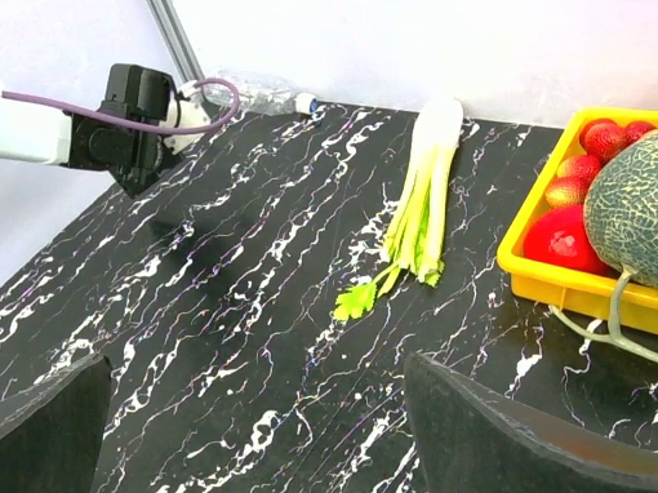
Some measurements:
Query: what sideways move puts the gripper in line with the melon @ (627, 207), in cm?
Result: Something like 25.9 centimeters right.
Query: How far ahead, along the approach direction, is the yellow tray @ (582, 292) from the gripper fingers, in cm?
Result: I'd say 20.8 centimeters.
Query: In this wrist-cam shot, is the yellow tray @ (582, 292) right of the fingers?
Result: yes
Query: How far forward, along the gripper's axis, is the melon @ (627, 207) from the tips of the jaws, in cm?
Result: About 19.8 centimeters.
